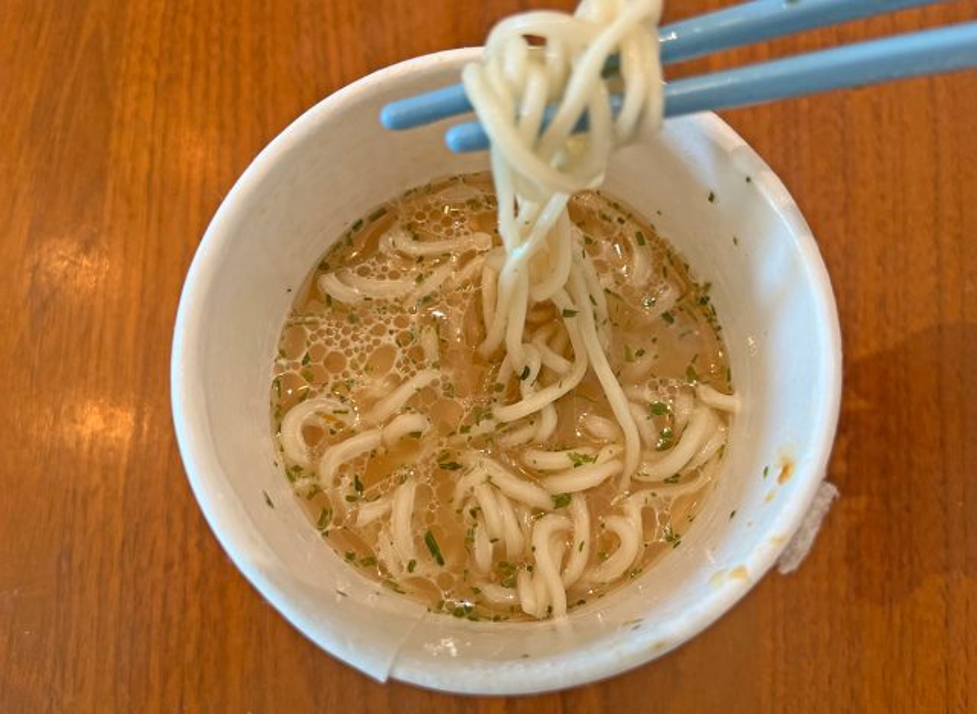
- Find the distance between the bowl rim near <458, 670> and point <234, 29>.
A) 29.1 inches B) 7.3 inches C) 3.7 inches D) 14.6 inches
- B
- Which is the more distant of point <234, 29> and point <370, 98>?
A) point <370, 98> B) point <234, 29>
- B
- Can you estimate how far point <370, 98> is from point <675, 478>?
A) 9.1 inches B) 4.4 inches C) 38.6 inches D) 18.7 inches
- B
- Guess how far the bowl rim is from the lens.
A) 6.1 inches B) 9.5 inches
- B
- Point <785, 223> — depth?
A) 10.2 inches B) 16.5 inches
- A
